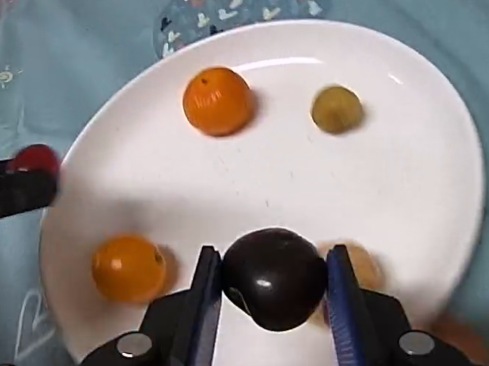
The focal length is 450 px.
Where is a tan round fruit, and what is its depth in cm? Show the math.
Position in the image: (338, 112)
Edge pixels: (312, 119), (360, 100)
Size in the image = √((360 - 312)² + (119 - 100)²) = 52 px
True size ≈ 3.0 cm
Distance = focal length · true size / size in the image = 450 · 3.0 / 52 = 26.0 cm
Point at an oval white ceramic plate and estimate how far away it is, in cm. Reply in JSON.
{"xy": [398, 185], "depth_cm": 23.2}
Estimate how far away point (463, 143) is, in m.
0.210
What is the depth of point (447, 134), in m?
0.223
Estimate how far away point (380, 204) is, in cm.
23.0
